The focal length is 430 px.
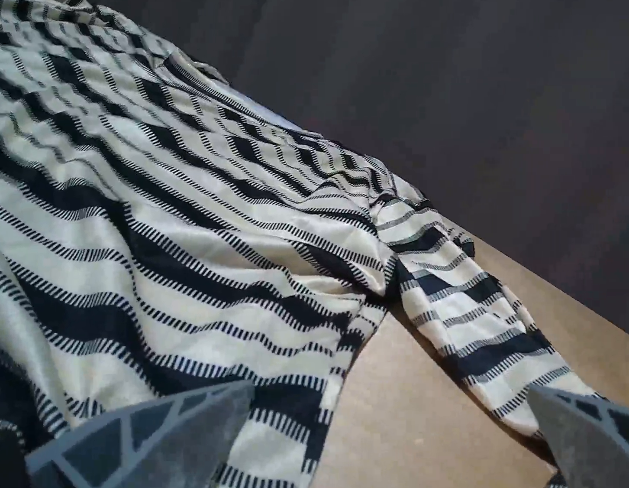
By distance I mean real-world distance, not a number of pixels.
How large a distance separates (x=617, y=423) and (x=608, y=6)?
1009 mm

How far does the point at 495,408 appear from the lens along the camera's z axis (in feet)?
0.582

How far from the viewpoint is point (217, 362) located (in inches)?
5.58

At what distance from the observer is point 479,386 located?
0.185 m

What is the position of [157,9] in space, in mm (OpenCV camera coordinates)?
(-449, -653, 1183)

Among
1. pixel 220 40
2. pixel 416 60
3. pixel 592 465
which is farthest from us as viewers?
pixel 220 40

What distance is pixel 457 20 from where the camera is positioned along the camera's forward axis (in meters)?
0.887

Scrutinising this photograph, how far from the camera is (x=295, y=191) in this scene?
0.309 metres

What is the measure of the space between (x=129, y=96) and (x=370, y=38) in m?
0.790

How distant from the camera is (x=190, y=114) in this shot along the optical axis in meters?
0.352

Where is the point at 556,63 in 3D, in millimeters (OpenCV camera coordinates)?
(507, -396, 816)

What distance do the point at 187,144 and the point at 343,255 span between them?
0.142 m

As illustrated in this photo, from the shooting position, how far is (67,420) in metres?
0.099

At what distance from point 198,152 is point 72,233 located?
13.9 cm

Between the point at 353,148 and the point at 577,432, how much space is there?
1.027m

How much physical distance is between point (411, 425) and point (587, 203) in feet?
2.976

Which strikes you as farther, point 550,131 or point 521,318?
point 550,131

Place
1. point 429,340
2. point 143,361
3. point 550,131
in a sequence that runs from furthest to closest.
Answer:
point 550,131
point 429,340
point 143,361

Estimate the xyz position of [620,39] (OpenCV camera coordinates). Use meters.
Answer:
(0.619, -0.437, 0.741)

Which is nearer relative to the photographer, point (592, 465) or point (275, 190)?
point (592, 465)

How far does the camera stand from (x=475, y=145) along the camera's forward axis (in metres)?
0.937

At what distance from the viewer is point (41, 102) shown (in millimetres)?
260

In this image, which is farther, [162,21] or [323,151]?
[162,21]
